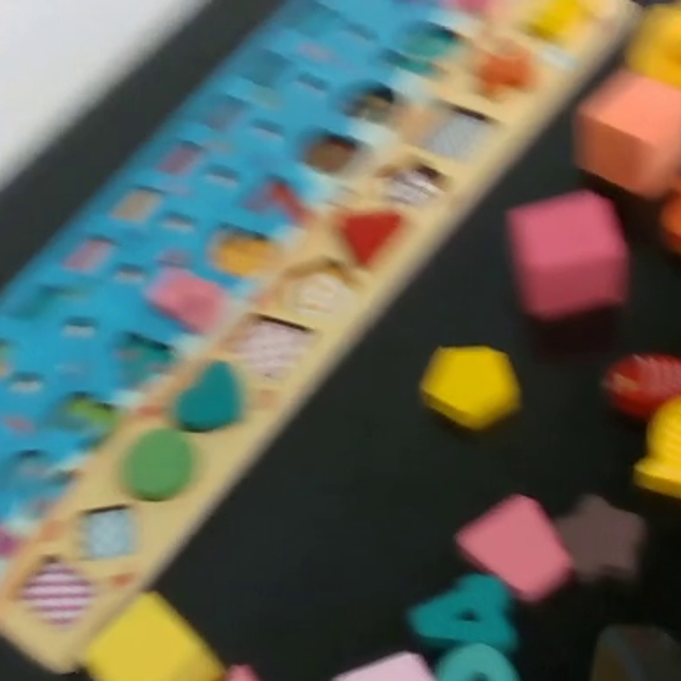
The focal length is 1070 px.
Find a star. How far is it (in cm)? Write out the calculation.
Pixel: (606, 537)
Opposite edges: (562, 537), (644, 537)
Size in pixels = 644 − 562 = 82 px
Real size ≈ 3.1 cm
Depth = focal length × real size / size in pixels = 1070 × 3.1 / 82 = 40.5 cm
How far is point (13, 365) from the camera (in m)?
0.56
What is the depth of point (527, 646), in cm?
41.2
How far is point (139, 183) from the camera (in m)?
0.60
